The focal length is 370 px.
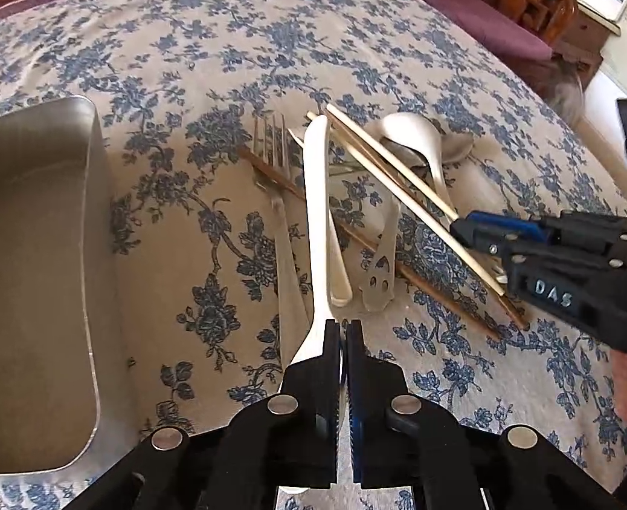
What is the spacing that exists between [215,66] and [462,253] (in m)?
0.271

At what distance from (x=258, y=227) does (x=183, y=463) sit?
6.60 inches

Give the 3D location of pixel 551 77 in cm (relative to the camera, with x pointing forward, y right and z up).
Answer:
(100.6, 83.5, 62.7)

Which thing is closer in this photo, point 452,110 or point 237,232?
point 237,232

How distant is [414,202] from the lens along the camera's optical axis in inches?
9.23

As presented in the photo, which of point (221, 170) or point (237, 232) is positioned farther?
point (221, 170)

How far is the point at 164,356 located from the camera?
17.0 cm

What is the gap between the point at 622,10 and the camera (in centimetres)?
92.3

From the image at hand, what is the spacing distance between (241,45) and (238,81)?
0.075 meters

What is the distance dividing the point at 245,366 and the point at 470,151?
25.8 centimetres

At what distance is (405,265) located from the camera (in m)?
0.216

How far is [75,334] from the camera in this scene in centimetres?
16.5

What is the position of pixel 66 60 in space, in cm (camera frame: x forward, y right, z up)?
(29.7, -27.5, 20.5)

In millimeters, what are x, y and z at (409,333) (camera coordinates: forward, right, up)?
(198, 53, -44)

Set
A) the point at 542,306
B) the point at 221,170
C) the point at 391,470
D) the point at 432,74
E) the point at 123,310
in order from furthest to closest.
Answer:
the point at 432,74, the point at 221,170, the point at 123,310, the point at 542,306, the point at 391,470

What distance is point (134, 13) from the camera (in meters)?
0.370

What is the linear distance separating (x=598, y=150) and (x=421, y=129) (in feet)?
5.673

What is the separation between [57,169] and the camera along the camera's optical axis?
21.4 cm

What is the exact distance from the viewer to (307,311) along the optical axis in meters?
0.196

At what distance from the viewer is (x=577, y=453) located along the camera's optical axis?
0.163 meters

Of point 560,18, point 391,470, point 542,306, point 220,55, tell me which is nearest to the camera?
point 391,470

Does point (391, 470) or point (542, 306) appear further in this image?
point (542, 306)

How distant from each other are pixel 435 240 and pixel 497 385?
0.102 meters
